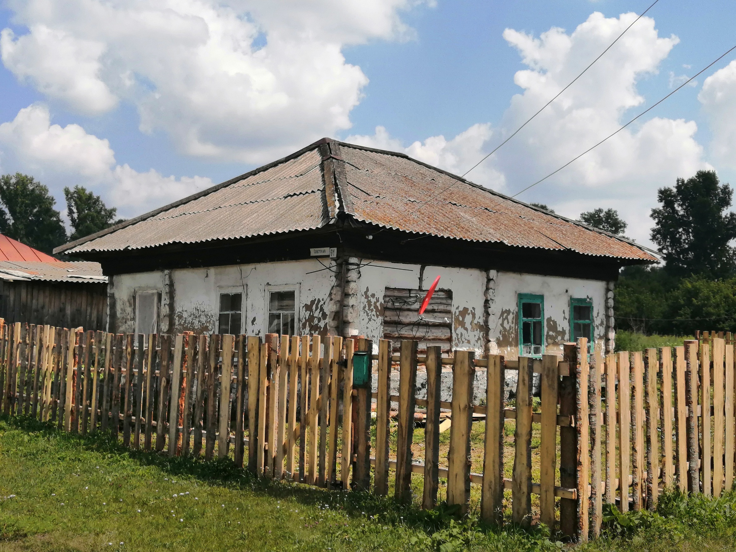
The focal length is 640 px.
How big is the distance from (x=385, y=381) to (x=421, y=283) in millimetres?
6084

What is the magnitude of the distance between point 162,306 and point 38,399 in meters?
4.77

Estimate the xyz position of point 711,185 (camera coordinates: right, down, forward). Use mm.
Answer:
(23761, -6261, 44188)

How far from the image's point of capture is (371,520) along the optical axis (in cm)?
469

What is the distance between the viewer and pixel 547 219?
15.1 meters

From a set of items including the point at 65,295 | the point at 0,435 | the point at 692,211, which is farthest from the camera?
the point at 692,211

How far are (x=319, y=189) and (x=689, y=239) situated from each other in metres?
40.7

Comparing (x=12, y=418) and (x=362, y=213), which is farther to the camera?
(x=362, y=213)

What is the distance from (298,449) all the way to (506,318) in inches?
280

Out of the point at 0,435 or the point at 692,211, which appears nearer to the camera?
the point at 0,435

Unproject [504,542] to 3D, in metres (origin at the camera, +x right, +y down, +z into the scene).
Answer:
(0.89, 1.74, 4.18)

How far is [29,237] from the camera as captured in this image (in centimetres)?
4884

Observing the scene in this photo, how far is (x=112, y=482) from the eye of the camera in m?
5.73

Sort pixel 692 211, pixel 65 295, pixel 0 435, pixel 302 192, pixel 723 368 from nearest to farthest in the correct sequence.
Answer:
pixel 723 368
pixel 0 435
pixel 302 192
pixel 65 295
pixel 692 211

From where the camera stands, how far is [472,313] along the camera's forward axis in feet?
38.8

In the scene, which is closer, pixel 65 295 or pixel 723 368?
pixel 723 368

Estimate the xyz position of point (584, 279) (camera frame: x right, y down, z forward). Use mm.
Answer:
(4707, 77, 13859)

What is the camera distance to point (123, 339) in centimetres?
730

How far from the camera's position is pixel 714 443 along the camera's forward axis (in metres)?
5.47

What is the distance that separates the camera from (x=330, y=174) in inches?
488

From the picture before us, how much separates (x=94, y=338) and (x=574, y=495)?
231 inches

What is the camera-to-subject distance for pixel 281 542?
14.2ft

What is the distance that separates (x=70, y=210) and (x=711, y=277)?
47.7 metres
